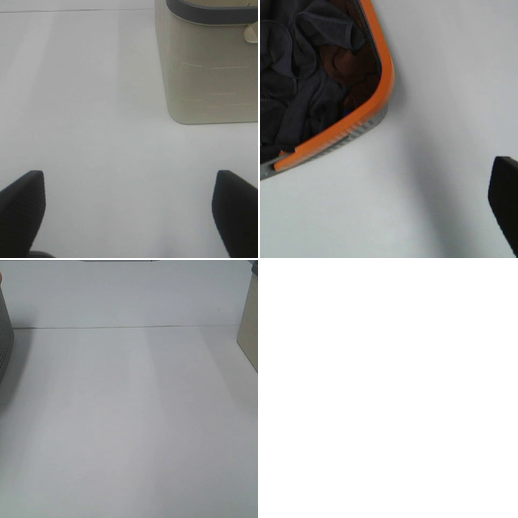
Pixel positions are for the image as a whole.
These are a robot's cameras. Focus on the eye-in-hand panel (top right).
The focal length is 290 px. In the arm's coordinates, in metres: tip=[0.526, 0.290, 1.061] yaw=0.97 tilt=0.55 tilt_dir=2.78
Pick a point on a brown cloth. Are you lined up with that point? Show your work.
Brown cloth: pixel (352, 67)
Going straight down, the gripper lands at: (400, 159)
Offset right in the image ≈ -0.057 m
Offset up in the image ≈ 0.115 m
Image right, in the arm's axes = (cos(yaw), sin(yaw)) = (cos(0.97), sin(0.97)) = (0.565, 0.825)
Image up, in the arm's axes = (-sin(yaw), cos(yaw)) = (-0.825, 0.565)
Move = offset right × image right + offset up × image up = -0.057 × (0.565, 0.825) + 0.115 × (-0.825, 0.565) = (-0.127, 0.018) m
New position = tip + move = (0.526, 0.290) + (-0.127, 0.018) = (0.399, 0.308) m
Length of the move = √((-0.127)² + 0.018²) = 0.128 m
Lined up (within 0.02 m)? 0.128 ≥ 0.02, so no
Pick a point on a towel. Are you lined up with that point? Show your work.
Towel: pixel (262, 49)
Going straight down, the gripper lands at: (400, 159)
Offset right in the image ≈ -0.178 m
Offset up in the image ≈ 0.141 m
Image right, in the arm's axes = (cos(yaw), sin(yaw)) = (cos(0.97), sin(0.97)) = (0.565, 0.825)
Image up, in the arm's axes = (-sin(yaw), cos(yaw)) = (-0.825, 0.565)
Move = offset right × image right + offset up × image up = -0.178 × (0.565, 0.825) + 0.141 × (-0.825, 0.565) = (-0.217, -0.067) m
New position = tip + move = (0.526, 0.290) + (-0.217, -0.067) = (0.309, 0.223) m
Length of the move = √((-0.217)² + (-0.067)²) = 0.227 m
Lined up (within 0.02 m)? 0.227 ≥ 0.02, so no
